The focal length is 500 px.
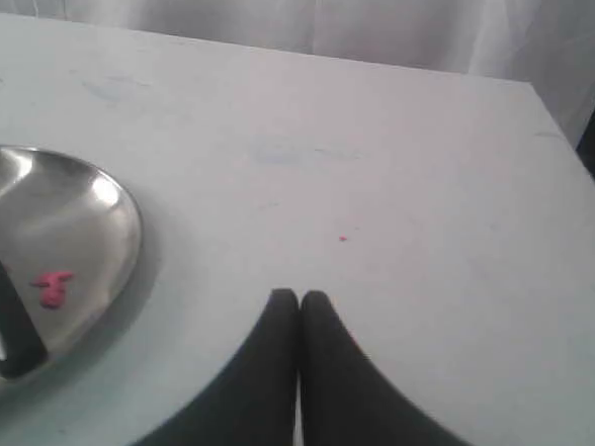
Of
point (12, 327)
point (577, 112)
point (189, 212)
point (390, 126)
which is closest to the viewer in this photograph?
point (12, 327)

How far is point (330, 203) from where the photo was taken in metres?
0.421

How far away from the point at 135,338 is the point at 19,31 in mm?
545

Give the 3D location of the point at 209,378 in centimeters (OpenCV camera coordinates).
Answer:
(-4.9, 8.7, 28.7)

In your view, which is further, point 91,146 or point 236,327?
point 91,146

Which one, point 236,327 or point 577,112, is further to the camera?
point 577,112

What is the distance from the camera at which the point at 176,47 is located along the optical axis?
0.661 m

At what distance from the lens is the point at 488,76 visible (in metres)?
0.745

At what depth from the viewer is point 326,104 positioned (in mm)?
571

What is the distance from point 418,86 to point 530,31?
0.676 feet

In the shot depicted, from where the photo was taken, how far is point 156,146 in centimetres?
46.4

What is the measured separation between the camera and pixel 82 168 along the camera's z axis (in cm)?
39.6

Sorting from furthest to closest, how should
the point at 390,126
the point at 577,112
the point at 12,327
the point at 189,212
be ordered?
the point at 577,112, the point at 390,126, the point at 189,212, the point at 12,327

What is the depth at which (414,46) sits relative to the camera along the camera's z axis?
733mm

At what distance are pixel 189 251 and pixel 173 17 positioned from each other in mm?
533

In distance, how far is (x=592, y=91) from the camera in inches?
29.10

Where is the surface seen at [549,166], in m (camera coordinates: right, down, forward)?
(0.257, -0.058, 0.510)

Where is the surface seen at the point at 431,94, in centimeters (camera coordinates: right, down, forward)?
(16.8, -16.2, 62.1)

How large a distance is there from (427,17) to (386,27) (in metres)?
0.060

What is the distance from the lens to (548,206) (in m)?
0.453

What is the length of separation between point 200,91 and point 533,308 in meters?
0.405

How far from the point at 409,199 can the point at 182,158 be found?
0.207 m

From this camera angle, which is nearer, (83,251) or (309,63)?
(83,251)
